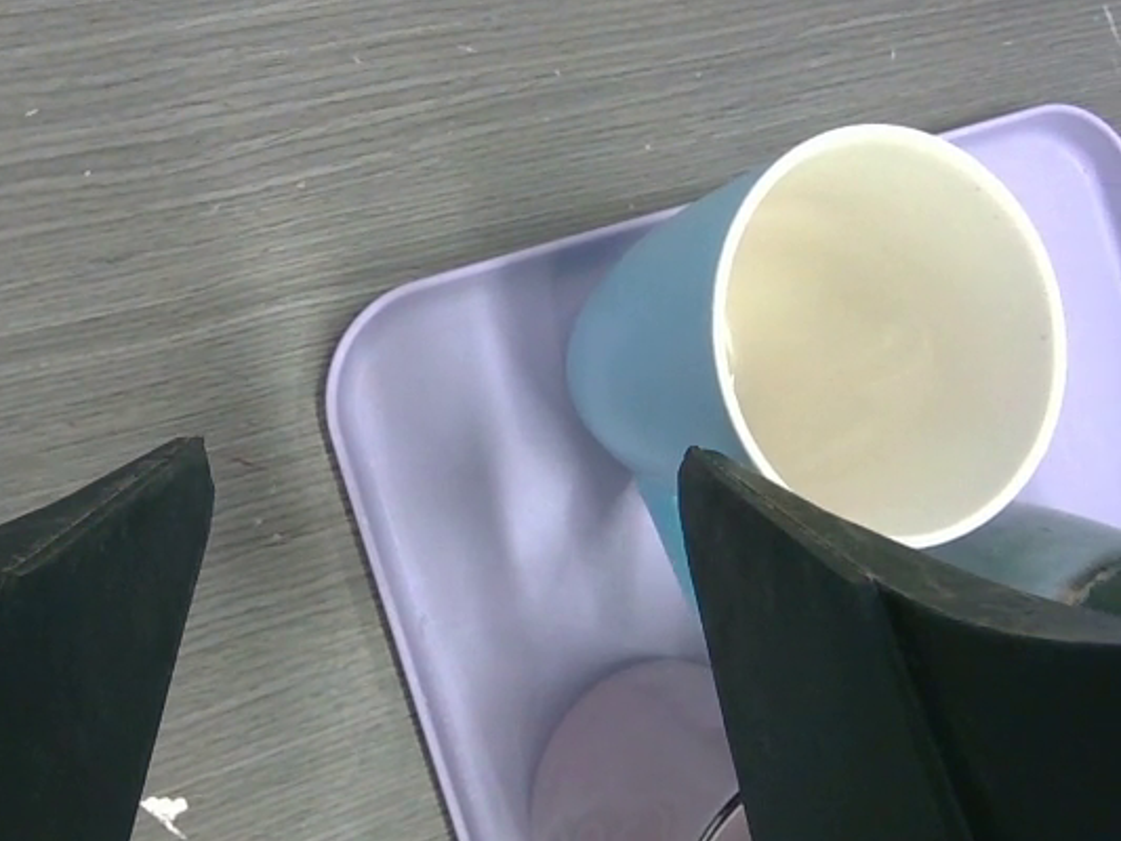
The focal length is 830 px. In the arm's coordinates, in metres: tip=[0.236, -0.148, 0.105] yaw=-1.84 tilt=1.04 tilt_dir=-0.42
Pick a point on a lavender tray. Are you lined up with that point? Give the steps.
Lavender tray: pixel (518, 560)
Spot straight below the gripper: (369, 464)
Gap right in the image ≈ 0.046 m
Gap up in the image ≈ -0.027 m
Image right, in the arm's axes = (cos(yaw), sin(yaw)) = (cos(-1.84), sin(-1.84)) = (-0.266, -0.964)
Image up, in the arm's axes = (-sin(yaw), cos(yaw)) = (0.964, -0.266)
Move = gap right × image right + gap up × image up = 0.046 × (-0.266, -0.964) + (-0.027) × (0.964, -0.266) = (-0.038, -0.037) m
Target = tip + move = (0.236, -0.148) + (-0.038, -0.037) = (0.198, -0.185) m
Distance to move = √((-0.038)² + (-0.037)²) = 0.053 m
Lined up (within 0.02 m)? 0.053 ≥ 0.02, so no
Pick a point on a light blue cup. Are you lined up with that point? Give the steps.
Light blue cup: pixel (920, 209)
Spot straight below the gripper: (369, 464)
Gap right in the image ≈ 0.106 m
Gap up in the image ≈ 0.055 m
Image right, in the arm's axes = (cos(yaw), sin(yaw)) = (cos(-1.84), sin(-1.84)) = (-0.266, -0.964)
Image up, in the arm's axes = (-sin(yaw), cos(yaw)) = (0.964, -0.266)
Move = gap right × image right + gap up × image up = 0.106 × (-0.266, -0.964) + 0.055 × (0.964, -0.266) = (0.025, -0.117) m
Target = tip + move = (0.236, -0.148) + (0.025, -0.117) = (0.261, -0.265) m
Distance to move = √(0.025² + (-0.117)²) = 0.120 m
Lined up (within 0.02 m)? 0.120 ≥ 0.02, so no
